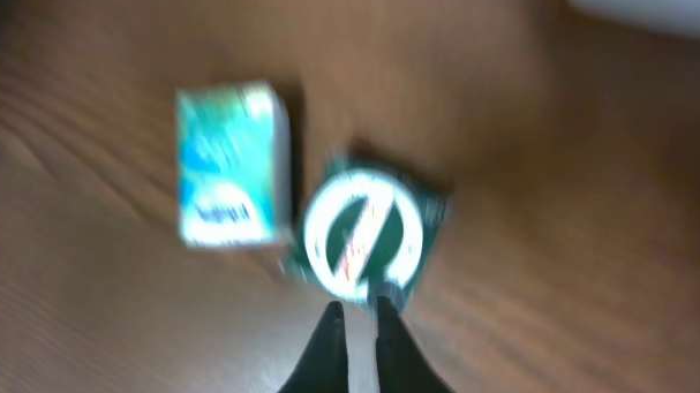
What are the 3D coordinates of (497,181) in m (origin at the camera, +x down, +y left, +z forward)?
(-0.008, -0.077, 0.195)

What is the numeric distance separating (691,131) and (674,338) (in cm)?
10.1

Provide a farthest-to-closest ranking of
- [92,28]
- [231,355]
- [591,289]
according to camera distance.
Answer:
[92,28] → [231,355] → [591,289]

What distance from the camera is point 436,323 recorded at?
0.635 feet

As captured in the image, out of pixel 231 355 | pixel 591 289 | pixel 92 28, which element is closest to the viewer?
pixel 591 289

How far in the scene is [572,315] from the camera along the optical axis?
0.184 meters

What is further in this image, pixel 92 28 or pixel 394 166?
pixel 92 28

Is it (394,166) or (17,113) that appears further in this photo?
(17,113)

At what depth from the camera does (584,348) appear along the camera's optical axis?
0.182 meters

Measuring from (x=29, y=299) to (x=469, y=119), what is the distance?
0.932 feet

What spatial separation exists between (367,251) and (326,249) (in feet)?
0.064

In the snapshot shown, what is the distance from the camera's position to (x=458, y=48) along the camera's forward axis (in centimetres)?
20.3

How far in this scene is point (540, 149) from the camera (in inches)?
7.59

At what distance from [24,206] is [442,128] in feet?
0.860

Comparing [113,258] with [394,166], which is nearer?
[394,166]

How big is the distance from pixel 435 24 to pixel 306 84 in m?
0.079

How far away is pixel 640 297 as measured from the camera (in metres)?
0.180

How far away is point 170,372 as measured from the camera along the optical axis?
21.3cm

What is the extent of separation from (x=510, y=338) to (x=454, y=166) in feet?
0.300

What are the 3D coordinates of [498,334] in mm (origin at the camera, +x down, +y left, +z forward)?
(70, -75, 189)

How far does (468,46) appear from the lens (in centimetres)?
20.2

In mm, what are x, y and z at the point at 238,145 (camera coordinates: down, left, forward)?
(-25, 55, 186)

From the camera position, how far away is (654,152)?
0.184m
